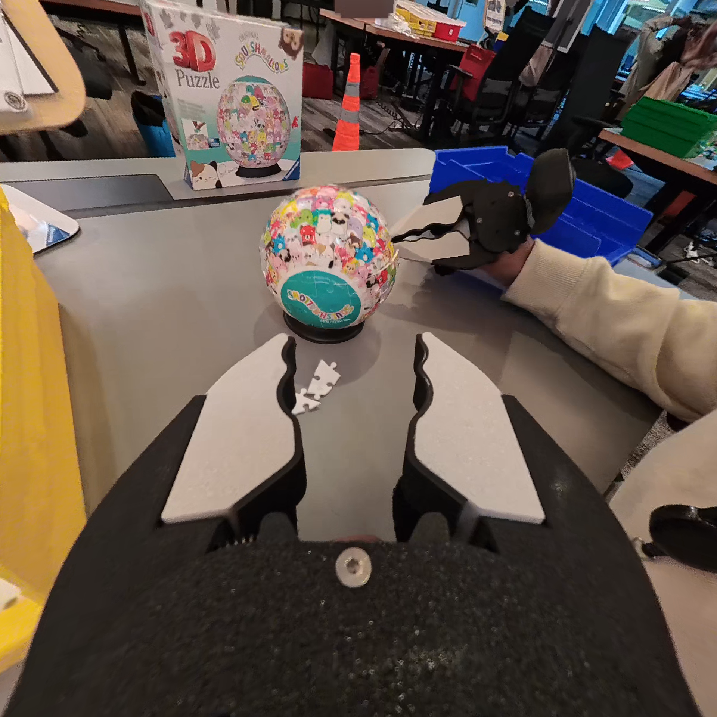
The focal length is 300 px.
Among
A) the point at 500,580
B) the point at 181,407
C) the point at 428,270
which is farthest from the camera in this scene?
the point at 428,270

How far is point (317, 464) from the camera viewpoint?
23.5 cm

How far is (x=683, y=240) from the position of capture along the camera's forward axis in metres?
2.667

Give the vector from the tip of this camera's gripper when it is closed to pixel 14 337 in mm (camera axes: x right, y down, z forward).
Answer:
(-186, -2, 20)

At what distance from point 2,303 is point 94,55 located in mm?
5015

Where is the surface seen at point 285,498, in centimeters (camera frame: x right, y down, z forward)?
(-1.7, 3.3, 7.1)

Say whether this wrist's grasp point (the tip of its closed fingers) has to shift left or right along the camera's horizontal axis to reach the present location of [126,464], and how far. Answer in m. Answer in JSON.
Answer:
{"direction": "left", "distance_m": 0.162}

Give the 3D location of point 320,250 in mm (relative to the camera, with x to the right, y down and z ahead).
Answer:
(-29, -83, 229)

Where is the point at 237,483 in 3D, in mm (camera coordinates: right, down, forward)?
(-27, 27, 66)

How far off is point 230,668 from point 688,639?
0.853ft

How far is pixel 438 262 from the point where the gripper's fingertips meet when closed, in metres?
0.226

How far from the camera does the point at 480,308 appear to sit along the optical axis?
1.318 feet

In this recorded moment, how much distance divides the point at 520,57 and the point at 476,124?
18.08 inches

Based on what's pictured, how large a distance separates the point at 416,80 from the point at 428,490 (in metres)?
5.837

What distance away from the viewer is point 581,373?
1.163 feet

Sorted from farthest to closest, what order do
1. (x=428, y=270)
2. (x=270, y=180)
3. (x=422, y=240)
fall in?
(x=270, y=180)
(x=428, y=270)
(x=422, y=240)

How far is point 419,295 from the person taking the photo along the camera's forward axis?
1.308 feet

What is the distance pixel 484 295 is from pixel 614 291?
141 millimetres

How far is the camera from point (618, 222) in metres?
0.483

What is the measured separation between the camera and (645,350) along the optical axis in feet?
1.028

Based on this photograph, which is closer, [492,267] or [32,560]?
[32,560]

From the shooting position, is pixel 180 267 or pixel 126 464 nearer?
pixel 126 464

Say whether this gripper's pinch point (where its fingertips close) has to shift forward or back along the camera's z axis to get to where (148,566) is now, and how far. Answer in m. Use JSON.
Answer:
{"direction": "back", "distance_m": 0.091}

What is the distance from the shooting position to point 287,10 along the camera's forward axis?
151.56 inches

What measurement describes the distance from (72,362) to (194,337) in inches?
3.67

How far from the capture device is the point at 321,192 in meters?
0.240
